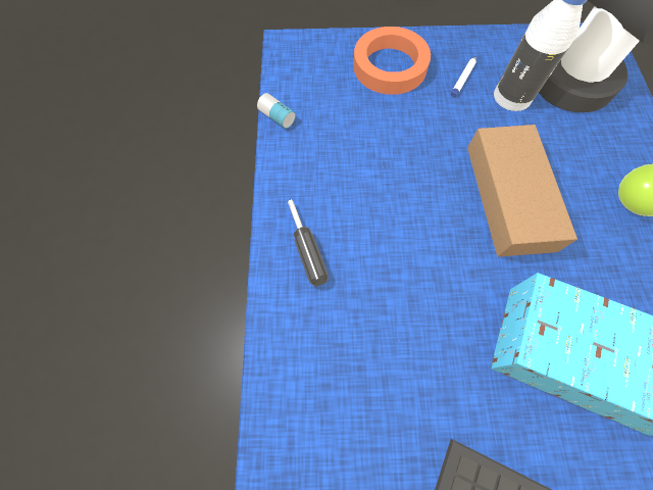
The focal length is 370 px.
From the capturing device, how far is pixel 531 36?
44.7 centimetres

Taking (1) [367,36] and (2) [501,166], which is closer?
(2) [501,166]

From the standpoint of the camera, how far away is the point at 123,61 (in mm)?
1754

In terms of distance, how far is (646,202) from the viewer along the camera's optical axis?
43.3cm

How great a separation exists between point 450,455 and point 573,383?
132 mm

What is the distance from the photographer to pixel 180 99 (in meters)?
1.663

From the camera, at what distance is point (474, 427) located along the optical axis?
1.241 ft

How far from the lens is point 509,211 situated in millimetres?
426

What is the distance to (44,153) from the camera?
5.104 ft

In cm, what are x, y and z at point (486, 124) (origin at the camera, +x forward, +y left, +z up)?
(52.6, -22.6, 17.1)

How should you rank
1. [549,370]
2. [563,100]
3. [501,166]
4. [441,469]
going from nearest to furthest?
[549,370] < [441,469] < [501,166] < [563,100]

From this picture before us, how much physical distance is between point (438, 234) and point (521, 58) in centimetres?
24.8

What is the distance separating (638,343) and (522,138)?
0.259 meters

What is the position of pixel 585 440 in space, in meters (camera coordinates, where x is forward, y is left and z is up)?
(0.373, -0.259, -0.196)

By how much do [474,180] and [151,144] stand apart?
1.466 metres

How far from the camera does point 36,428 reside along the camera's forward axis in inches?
45.56

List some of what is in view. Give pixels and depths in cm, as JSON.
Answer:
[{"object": "box", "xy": [519, 192], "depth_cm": 43.6}, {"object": "pen", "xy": [463, 78], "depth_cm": 54.6}, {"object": "screwdriver", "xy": [308, 251], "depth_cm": 43.0}]

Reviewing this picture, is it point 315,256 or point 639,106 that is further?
point 639,106
